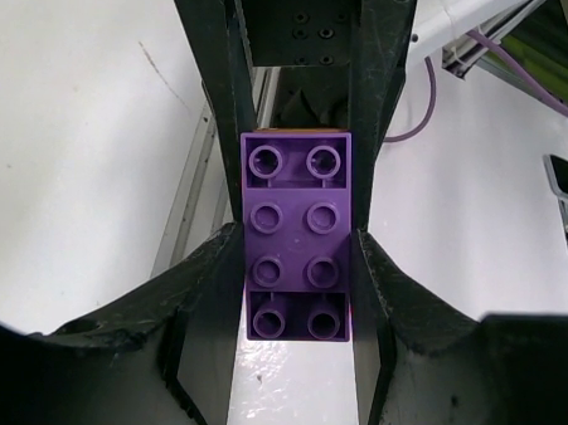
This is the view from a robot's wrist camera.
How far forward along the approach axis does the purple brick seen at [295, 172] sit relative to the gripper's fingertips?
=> 0.5 inches
